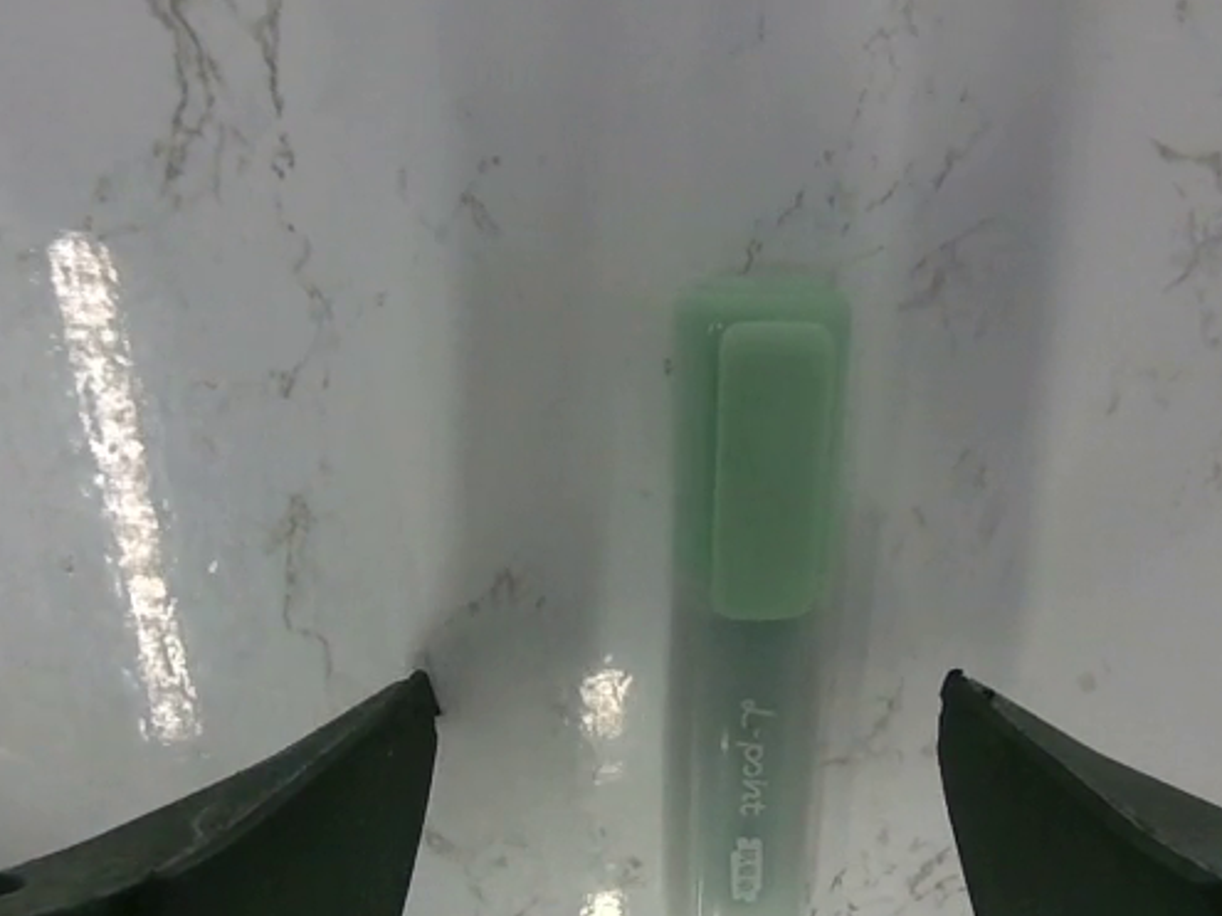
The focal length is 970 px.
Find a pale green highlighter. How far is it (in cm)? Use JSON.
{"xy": [759, 344], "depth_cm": 12.2}
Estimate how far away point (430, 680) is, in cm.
15.2
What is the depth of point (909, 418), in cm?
14.5
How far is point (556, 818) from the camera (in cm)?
16.4
